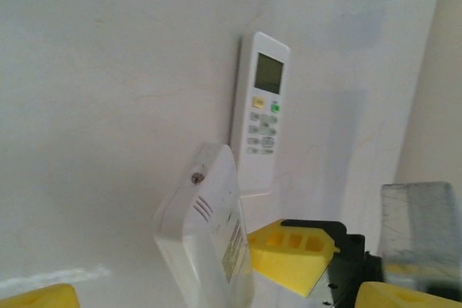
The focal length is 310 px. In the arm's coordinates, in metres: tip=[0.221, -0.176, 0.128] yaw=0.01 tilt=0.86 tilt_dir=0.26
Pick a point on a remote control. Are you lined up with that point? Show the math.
Remote control: pixel (261, 122)
Going straight down, the gripper lands at: (62, 214)
Error right in the image ≈ 0.159 m
Error up in the image ≈ 0.040 m
Image right, in the arm's axes = (cos(yaw), sin(yaw)) = (cos(0.01), sin(0.01)) = (1.000, 0.010)
Image up, in the arm's axes = (-sin(yaw), cos(yaw)) = (-0.010, 1.000)
Move = error right × image right + error up × image up = 0.159 × (1.000, 0.010) + 0.040 × (-0.010, 1.000) = (0.159, 0.042) m
New position = tip + move = (0.221, -0.176) + (0.159, 0.042) = (0.380, -0.134) m
Length of the move = √(0.159² + 0.042²) = 0.164 m
Lined up (within 0.02 m)? 0.164 ≥ 0.02, so no
